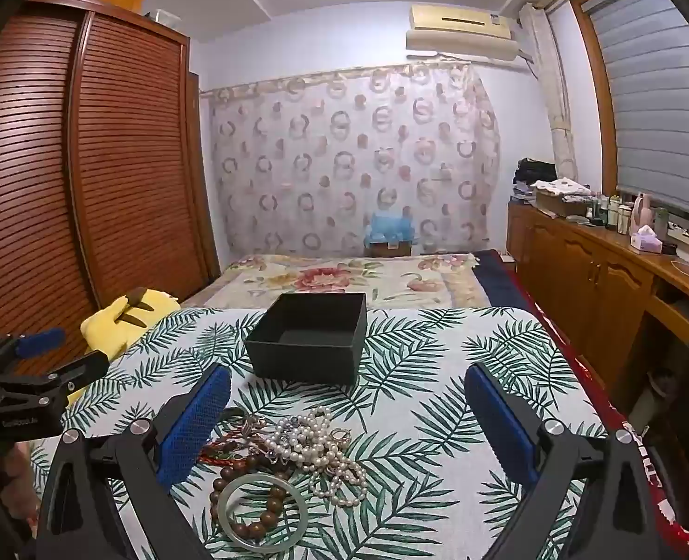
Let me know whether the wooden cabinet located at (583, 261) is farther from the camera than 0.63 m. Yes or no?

Yes.

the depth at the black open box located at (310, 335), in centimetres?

42

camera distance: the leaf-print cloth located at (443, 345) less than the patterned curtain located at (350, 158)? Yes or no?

Yes.

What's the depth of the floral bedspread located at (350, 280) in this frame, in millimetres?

1335

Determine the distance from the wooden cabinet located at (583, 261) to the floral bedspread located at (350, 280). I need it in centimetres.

122

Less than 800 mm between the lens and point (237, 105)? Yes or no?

No.

